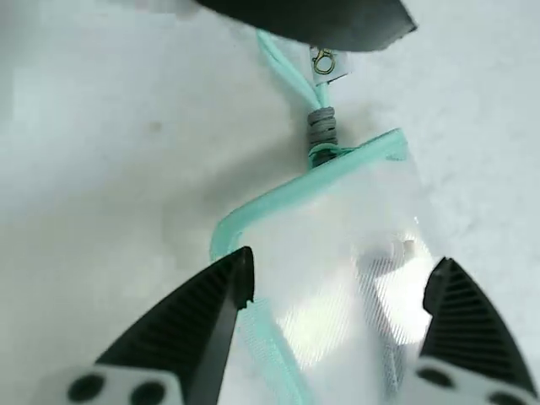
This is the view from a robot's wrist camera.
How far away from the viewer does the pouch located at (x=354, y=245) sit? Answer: 8.8 in
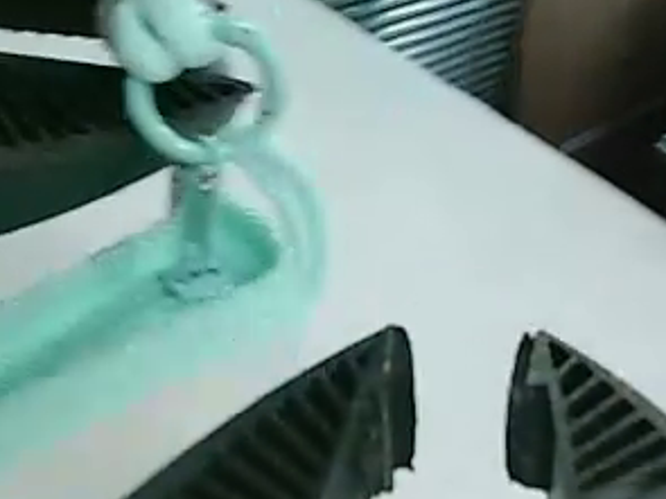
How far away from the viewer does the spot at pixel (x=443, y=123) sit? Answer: 24.2 in
